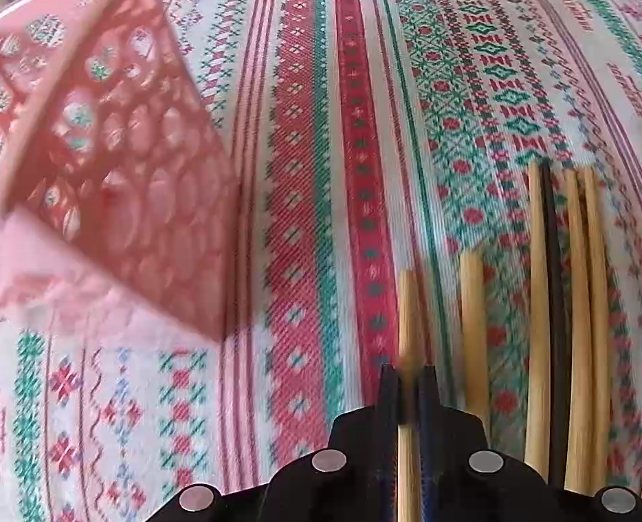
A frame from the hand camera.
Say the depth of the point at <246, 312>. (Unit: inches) 5.6 in.
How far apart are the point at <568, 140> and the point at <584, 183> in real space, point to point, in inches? 0.9 in.
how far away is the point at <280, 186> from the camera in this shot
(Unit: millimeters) 159 mm.
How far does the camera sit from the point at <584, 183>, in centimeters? 14.0 cm.
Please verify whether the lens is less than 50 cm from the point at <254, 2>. Yes.
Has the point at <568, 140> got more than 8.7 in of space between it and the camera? No.
